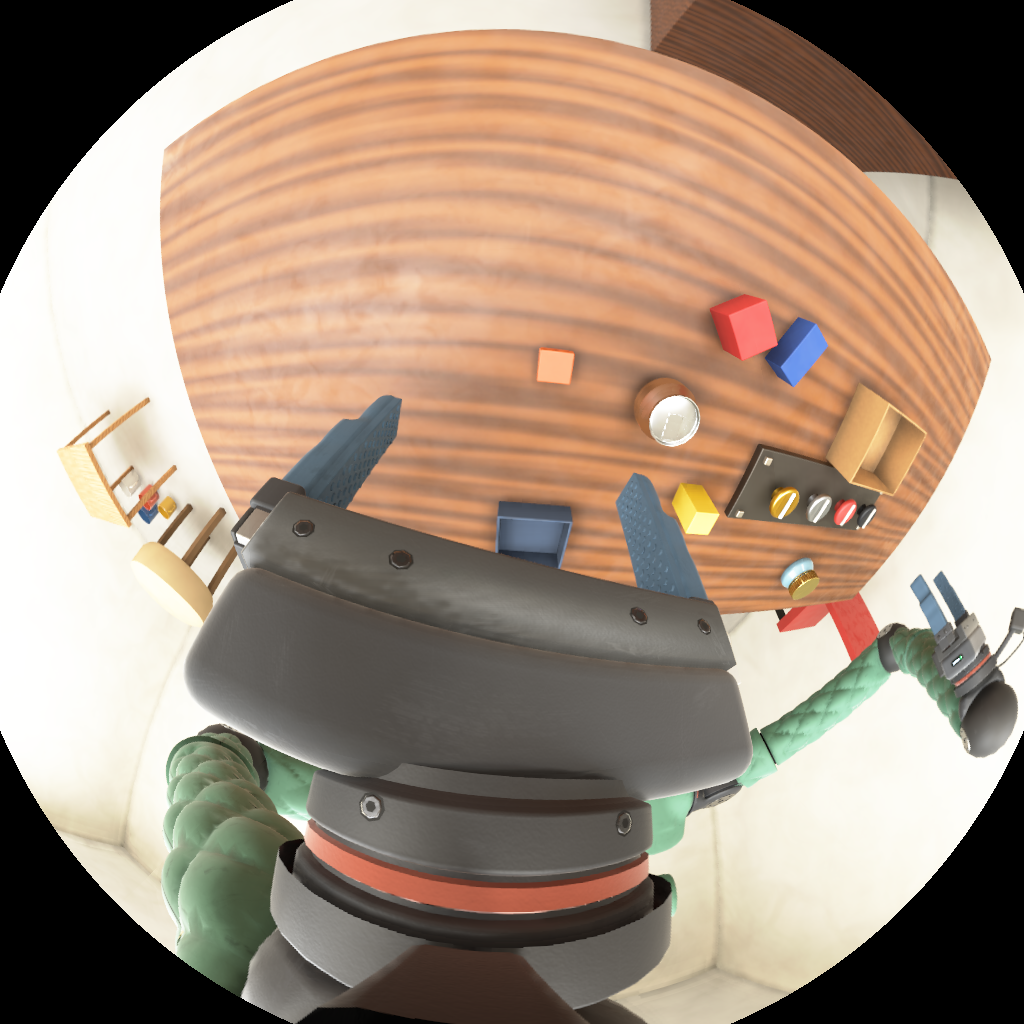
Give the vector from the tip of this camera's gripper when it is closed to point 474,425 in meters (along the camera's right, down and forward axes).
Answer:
(-0.037, -0.052, 0.150)

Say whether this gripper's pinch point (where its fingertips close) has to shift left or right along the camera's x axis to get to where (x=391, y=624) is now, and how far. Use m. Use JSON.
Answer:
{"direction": "left", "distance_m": 0.021}

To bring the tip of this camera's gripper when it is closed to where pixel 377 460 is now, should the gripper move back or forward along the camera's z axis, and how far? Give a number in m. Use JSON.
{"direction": "back", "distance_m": 0.024}

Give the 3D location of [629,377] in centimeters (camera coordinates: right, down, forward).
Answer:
(10.2, -11.6, 26.3)

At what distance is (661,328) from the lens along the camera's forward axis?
23.0cm

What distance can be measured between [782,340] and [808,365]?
0.034 metres

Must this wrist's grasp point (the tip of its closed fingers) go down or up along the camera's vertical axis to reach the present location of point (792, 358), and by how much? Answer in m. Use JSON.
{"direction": "up", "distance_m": 0.109}

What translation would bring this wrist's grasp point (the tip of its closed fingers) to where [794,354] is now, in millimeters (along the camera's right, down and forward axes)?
(248, -112, 49)

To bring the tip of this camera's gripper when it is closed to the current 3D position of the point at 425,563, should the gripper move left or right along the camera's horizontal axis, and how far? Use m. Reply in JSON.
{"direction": "left", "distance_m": 0.018}

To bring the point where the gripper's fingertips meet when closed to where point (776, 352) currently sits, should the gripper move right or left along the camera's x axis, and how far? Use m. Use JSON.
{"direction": "right", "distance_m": 0.242}

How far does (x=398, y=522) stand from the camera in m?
0.385

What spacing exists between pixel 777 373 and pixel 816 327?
65 mm

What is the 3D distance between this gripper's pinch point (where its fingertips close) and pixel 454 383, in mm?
158

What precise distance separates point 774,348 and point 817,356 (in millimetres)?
46

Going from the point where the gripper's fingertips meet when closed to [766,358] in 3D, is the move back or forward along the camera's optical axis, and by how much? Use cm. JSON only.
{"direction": "forward", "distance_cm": 7.7}

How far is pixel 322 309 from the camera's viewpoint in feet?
0.728

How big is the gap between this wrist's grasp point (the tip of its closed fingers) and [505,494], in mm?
203

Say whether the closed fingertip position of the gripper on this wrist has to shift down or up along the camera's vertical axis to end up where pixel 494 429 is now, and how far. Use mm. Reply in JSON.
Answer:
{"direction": "up", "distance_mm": 49}

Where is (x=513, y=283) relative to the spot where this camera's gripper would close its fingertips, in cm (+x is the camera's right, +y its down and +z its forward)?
(-0.1, -14.7, 6.6)

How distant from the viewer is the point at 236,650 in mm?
35
